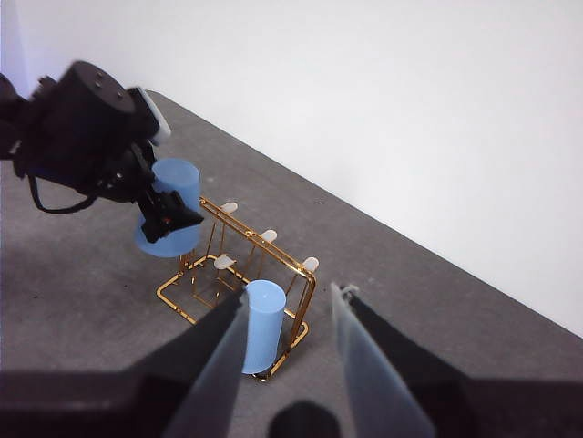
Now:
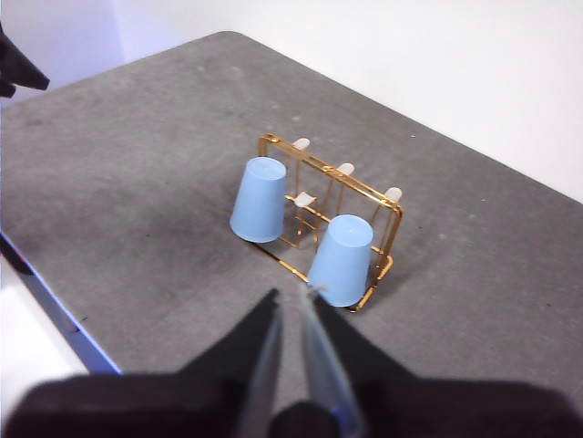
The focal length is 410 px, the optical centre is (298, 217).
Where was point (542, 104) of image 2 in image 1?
[428, 182]
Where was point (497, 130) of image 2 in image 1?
[393, 202]
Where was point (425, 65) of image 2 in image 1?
[332, 140]
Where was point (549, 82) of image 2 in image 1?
[433, 164]
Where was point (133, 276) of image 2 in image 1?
[14, 344]
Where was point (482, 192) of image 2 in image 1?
[380, 257]
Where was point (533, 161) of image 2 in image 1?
[423, 230]
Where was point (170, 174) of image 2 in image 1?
[69, 231]
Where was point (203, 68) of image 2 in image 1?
hidden
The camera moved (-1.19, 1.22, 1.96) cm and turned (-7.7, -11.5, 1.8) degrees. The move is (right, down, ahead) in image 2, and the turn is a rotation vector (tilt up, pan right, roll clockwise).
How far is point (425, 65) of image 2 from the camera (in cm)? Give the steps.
Match in image 1: (332, 140)
Lens distortion: small
With the camera's turn undone = (332, 140) rotated by (7.7, 11.5, -1.8) degrees = (417, 74)
Parallax in y = 74 - 65 = 9 px, too small to triangulate
Depth ≈ 84.3 cm
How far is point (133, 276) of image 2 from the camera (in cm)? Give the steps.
Match in image 1: (14, 344)
Lens distortion: small
With the camera's turn undone = (14, 344) rotated by (7.7, 11.5, -1.8) degrees = (131, 282)
Parallax in y = 282 - 276 = 6 px, too small to triangulate
Depth ≈ 59.7 cm
